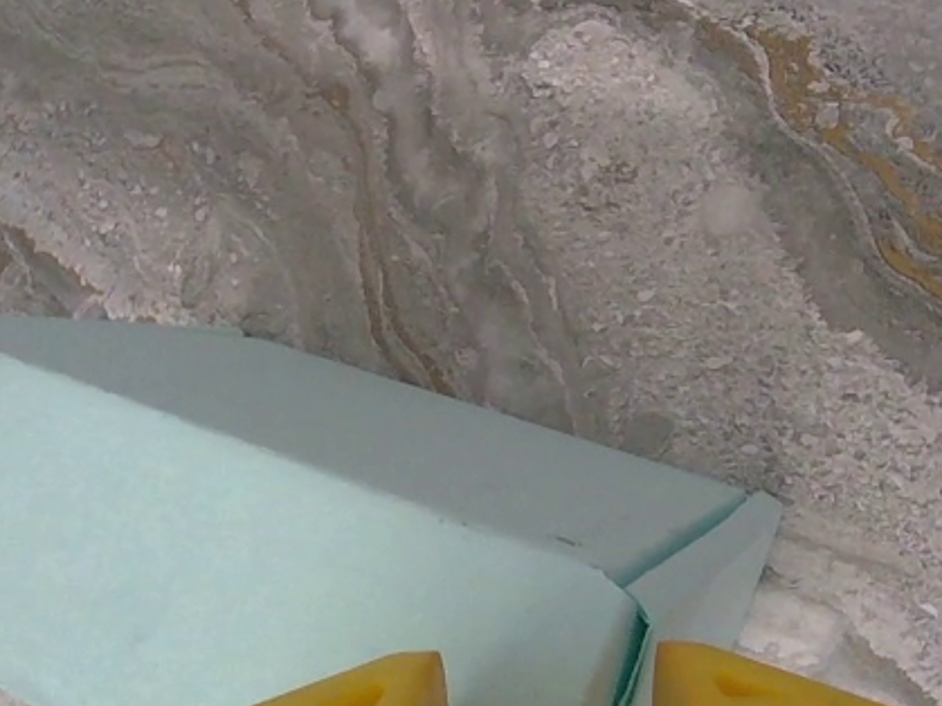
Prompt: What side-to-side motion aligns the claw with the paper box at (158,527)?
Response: 0.055 m to the left

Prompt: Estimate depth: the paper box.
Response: 0.122 m

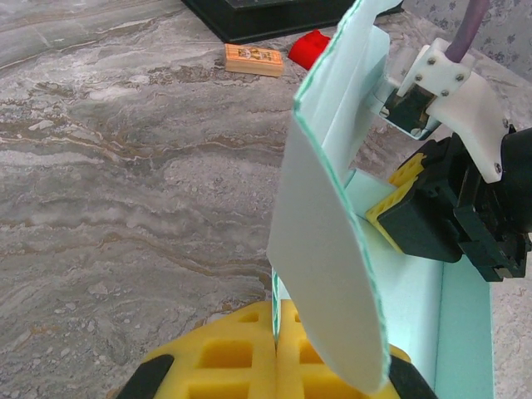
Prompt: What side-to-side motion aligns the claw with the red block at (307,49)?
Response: 0.038 m to the right

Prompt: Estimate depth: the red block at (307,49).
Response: 0.368 m

